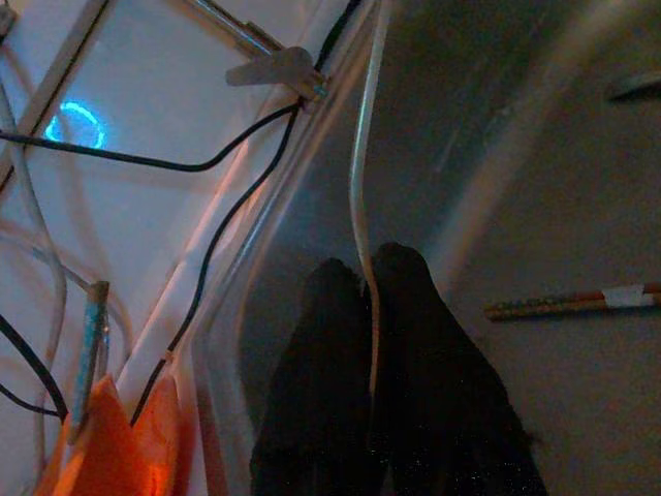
Need depth of point (168, 173) from the camera. Use millimetres.
about 399 mm
What depth does the camera see the chopstick at (572, 302) at in millimetres?
about 278 mm
Tell me which of point (476, 363) and point (571, 21) is more distant from the lens.
point (571, 21)
In three-dimensional space, how far apart are the chopstick at (572, 302) and point (168, 173) in millimetres?
about 359 mm
